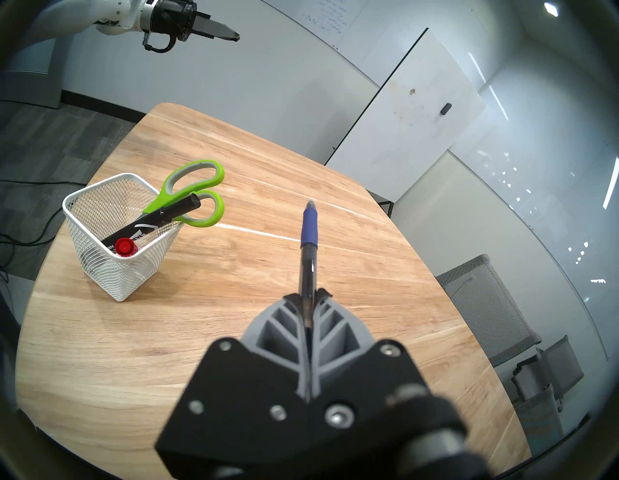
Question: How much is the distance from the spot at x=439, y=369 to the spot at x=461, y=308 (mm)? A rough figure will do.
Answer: approximately 589 millimetres

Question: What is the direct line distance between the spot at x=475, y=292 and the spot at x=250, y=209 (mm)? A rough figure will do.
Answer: approximately 1020 millimetres

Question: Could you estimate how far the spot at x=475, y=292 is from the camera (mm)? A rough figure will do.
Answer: approximately 953 millimetres

